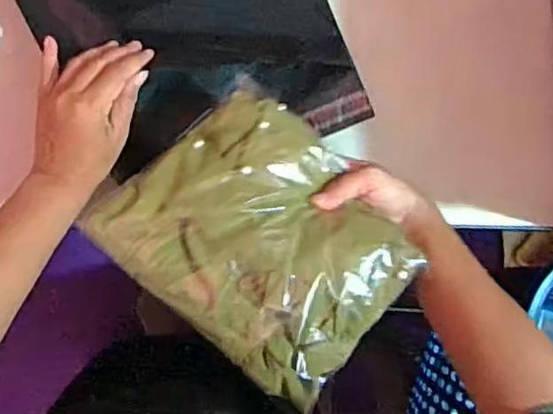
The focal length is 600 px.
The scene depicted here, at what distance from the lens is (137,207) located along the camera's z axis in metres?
0.463

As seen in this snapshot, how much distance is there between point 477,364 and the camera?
0.458 m

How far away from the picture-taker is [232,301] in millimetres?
464

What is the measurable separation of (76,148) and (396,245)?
25.7 cm

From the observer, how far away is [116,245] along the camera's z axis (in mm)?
459

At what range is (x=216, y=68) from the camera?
1.837 feet

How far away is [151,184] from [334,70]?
0.716 ft

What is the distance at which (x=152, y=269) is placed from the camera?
1.504 feet

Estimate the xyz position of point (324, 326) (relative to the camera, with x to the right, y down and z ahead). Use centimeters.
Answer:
(3.5, 9.0, 46.3)

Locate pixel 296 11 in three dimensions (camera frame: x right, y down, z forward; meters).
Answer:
(0.019, -0.193, 0.578)

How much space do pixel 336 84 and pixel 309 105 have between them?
0.107 ft

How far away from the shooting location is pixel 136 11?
532 mm

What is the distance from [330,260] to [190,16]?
270mm

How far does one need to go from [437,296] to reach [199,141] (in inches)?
8.96

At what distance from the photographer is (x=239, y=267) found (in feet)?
1.524

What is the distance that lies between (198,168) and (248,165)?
1.57 inches

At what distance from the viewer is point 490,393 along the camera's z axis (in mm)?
448

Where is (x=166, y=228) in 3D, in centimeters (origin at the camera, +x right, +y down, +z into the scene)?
(-8.6, 1.6, 46.5)
